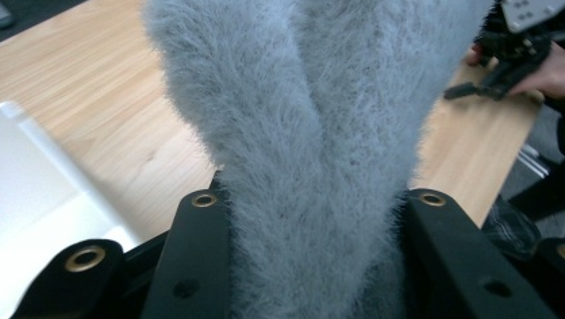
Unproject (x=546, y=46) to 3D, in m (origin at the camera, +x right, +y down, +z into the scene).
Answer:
(0.332, -0.142, 0.368)

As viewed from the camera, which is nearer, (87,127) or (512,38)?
(87,127)

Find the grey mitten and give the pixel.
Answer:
(312,148)

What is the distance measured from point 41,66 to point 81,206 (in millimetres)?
192

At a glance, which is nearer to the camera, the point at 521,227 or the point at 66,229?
the point at 66,229

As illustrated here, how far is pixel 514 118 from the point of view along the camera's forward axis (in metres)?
0.459

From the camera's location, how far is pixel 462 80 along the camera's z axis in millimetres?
464

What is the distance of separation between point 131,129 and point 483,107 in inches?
19.94

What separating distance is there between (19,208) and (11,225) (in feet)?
0.053

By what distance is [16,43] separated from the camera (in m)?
0.363

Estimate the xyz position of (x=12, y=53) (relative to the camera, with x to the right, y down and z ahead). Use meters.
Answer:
(-0.331, -0.130, 0.357)

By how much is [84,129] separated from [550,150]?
63.45 inches

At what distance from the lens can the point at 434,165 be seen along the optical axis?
398mm

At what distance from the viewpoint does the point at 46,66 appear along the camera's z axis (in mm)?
358

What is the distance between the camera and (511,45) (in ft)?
1.295

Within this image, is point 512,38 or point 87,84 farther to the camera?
point 512,38

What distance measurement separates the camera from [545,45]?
0.367 metres

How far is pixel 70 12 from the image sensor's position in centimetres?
39.5
